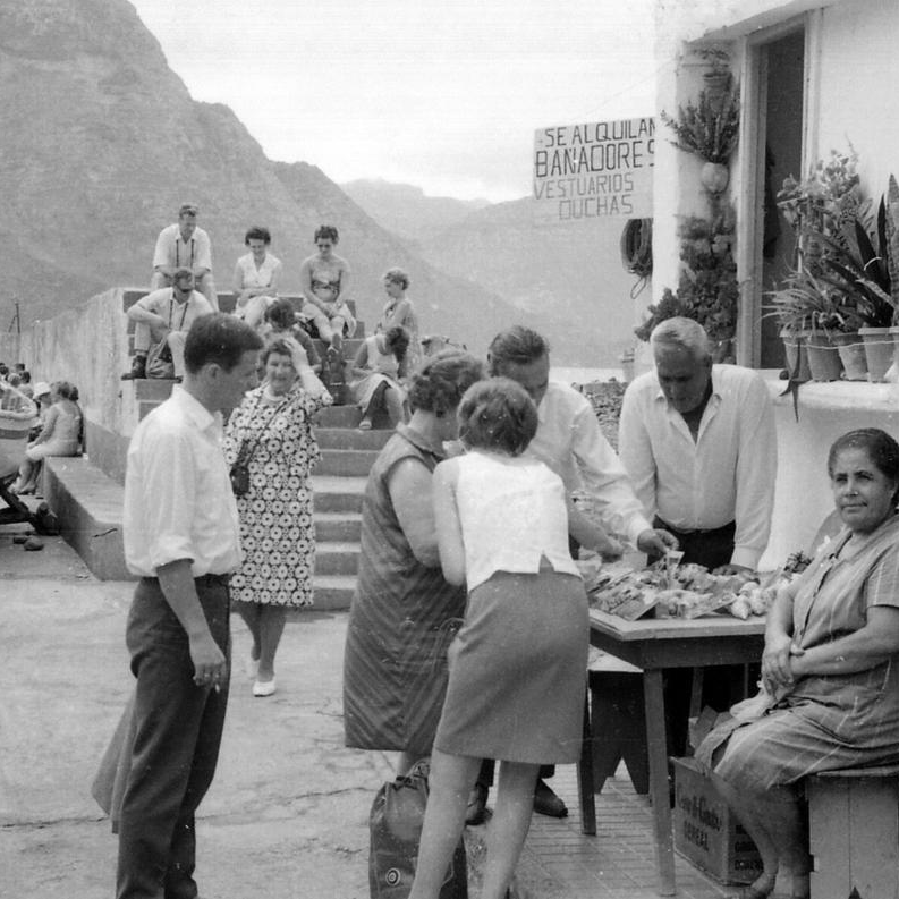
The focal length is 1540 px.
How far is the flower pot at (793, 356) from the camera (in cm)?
807.8
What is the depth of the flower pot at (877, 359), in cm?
723.0
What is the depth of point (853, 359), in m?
7.504
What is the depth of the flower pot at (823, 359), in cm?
780.1
